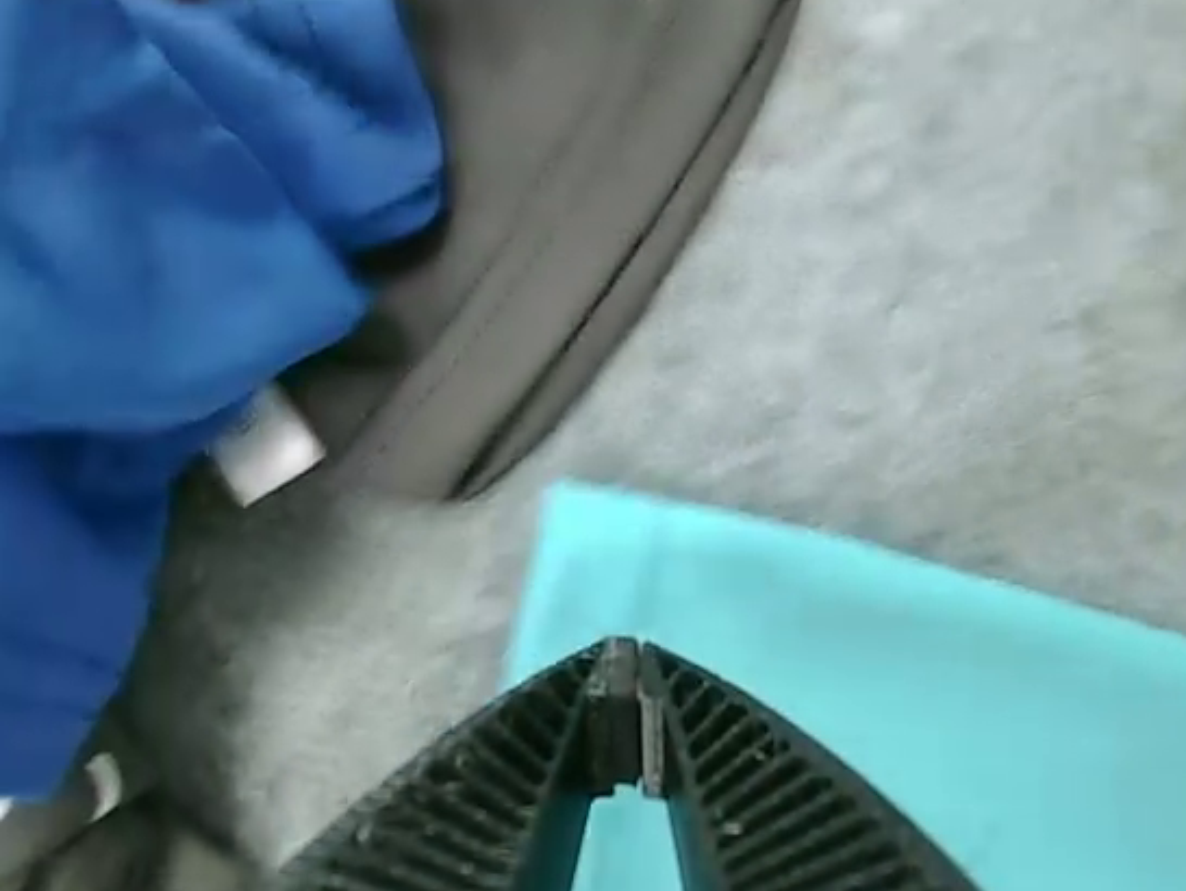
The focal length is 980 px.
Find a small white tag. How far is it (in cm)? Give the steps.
Location: (272, 446)
Edges: (221, 475), (303, 417)
Apparent span = sqrt((303 - 221)^2 + (475 - 417)^2) = 100 px
True span: about 1.5 cm
Distance = focal length * true span / apparent span = 980 * 1.5 / 100 = 14.7 cm
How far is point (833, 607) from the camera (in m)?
0.165
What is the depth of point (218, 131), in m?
0.122
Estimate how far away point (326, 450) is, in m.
0.153
